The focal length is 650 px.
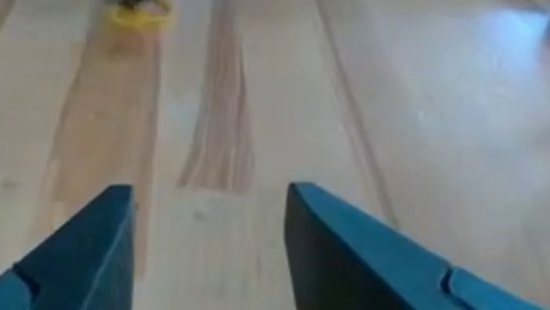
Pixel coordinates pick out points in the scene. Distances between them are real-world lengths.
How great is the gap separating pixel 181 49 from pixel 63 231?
0.895 ft

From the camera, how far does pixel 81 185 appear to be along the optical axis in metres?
0.252

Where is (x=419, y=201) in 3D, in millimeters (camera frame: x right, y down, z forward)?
(59, 19, 291)

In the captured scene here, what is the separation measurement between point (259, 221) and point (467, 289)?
0.188 metres

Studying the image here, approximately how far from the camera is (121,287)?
0.088 metres

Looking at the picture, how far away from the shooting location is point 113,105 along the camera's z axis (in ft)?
0.973

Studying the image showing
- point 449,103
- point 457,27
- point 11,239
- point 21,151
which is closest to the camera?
point 11,239

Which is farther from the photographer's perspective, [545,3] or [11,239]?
[545,3]

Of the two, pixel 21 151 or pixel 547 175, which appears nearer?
pixel 21 151

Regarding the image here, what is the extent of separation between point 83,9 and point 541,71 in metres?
0.269

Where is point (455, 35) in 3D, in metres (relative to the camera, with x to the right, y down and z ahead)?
(0.109, -0.075, 0.424)

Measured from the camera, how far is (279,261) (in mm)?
247

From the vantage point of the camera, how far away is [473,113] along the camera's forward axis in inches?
13.99

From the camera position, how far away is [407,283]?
75 mm

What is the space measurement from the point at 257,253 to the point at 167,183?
0.156 feet

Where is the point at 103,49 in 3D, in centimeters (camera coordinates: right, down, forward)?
(-9.0, -5.6, 33.1)

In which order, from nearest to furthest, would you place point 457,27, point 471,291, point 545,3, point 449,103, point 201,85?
point 471,291, point 201,85, point 449,103, point 457,27, point 545,3

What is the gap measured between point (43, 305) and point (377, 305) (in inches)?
1.43

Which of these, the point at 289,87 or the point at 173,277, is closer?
the point at 173,277

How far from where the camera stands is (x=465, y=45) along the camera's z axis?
414mm

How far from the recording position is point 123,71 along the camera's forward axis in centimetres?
31.9

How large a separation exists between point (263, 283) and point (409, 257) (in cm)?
16.0

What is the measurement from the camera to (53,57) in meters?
0.315
